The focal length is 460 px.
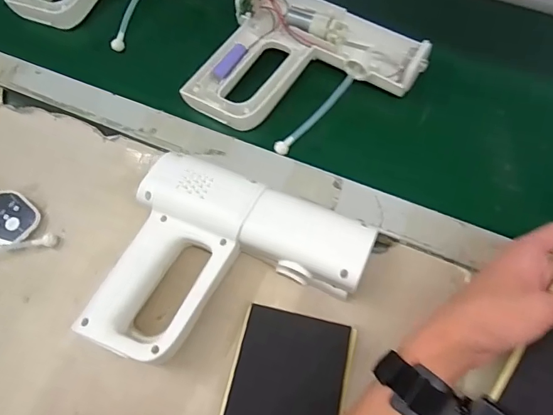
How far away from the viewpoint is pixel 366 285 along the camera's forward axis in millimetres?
423

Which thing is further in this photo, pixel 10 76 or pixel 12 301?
pixel 10 76

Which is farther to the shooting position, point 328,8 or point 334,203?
point 328,8

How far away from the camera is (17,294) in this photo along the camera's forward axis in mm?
433

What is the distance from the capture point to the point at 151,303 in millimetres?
396

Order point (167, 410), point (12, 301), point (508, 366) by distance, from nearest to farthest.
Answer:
1. point (508, 366)
2. point (167, 410)
3. point (12, 301)

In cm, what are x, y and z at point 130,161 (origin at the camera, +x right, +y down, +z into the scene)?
(-14.6, -4.7, 46.1)

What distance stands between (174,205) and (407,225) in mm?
222

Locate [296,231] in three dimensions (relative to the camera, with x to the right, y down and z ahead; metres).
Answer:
(0.018, 0.021, 0.390)

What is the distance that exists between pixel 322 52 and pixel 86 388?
40.6 cm

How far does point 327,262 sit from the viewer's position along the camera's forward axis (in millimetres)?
376

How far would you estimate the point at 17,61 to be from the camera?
0.538m

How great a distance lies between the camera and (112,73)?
0.541 meters

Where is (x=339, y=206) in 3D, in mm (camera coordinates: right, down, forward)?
(63, -2, 450)

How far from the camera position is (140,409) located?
394mm

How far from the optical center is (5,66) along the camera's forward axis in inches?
21.29

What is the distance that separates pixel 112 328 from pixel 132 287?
0.035m

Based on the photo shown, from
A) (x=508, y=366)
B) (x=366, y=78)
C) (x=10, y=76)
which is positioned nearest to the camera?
(x=508, y=366)

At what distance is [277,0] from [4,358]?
0.455m

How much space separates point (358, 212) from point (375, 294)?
0.080 m

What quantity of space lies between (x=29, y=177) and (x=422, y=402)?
0.427 meters

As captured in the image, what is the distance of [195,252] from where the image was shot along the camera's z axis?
1.322 ft

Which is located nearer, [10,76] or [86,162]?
[86,162]
